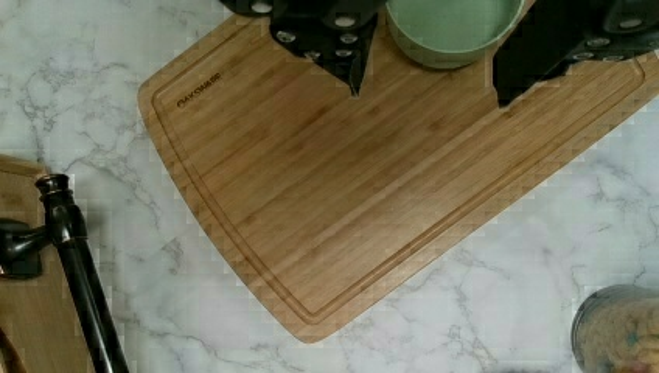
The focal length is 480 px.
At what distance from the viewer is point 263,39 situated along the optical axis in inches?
18.20

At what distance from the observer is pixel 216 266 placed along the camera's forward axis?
17.78 inches

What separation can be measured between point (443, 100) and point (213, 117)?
216 mm

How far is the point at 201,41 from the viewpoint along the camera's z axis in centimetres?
47.3

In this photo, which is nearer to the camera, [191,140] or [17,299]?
[17,299]

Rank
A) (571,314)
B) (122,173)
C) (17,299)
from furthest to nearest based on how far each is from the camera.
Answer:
(122,173) > (571,314) > (17,299)

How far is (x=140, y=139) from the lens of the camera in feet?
1.545

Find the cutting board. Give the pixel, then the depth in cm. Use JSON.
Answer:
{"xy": [342, 202], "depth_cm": 43.4}

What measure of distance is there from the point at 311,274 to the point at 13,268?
0.235 m

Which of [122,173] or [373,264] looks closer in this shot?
[373,264]

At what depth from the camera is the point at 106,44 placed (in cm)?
48.5

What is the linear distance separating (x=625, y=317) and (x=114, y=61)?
504mm

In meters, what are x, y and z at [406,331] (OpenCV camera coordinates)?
(0.063, 0.135, 0.431)

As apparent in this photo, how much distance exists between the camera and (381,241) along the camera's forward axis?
42.8 cm

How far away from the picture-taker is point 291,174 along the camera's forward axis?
1.445ft

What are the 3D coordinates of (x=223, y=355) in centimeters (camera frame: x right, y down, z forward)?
(-10.5, 16.0, 44.2)

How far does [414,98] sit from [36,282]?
357 millimetres

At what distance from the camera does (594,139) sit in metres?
0.430
